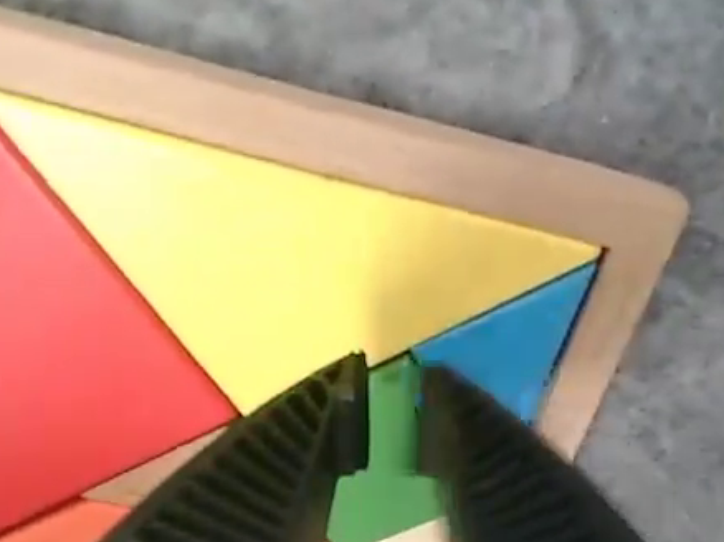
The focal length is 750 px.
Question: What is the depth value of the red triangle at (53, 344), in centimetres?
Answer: 13.6 centimetres

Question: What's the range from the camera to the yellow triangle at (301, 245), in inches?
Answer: 5.0 inches

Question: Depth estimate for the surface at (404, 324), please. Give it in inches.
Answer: 5.2 inches

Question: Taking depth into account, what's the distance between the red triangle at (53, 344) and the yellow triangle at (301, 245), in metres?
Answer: 0.048 metres

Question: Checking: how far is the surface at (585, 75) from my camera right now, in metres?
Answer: 0.119 metres

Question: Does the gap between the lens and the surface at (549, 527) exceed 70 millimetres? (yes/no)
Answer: yes

